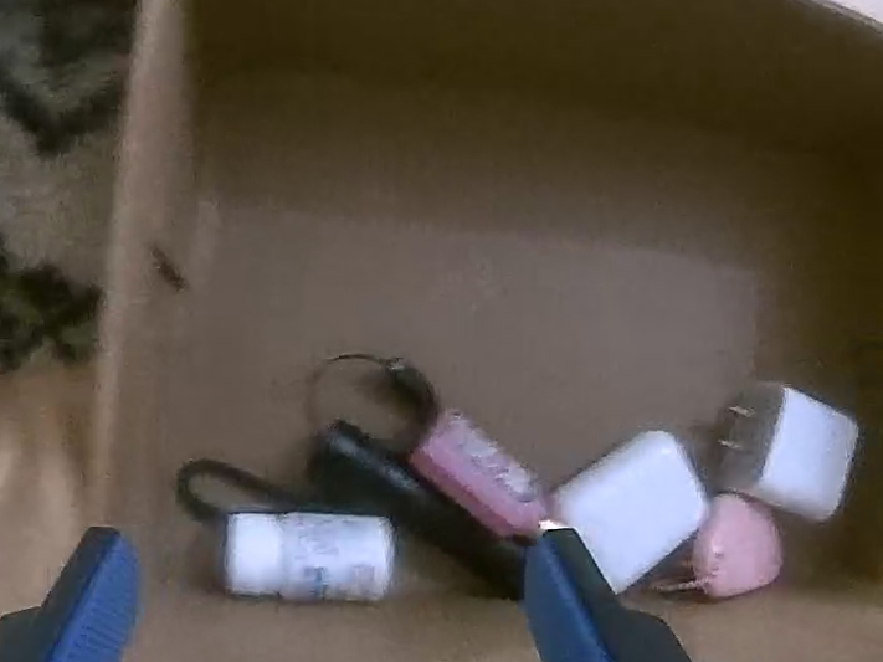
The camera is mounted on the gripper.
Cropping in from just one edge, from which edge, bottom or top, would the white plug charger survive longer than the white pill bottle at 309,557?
bottom
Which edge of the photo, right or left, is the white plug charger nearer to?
right
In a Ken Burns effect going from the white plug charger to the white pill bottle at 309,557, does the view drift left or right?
left
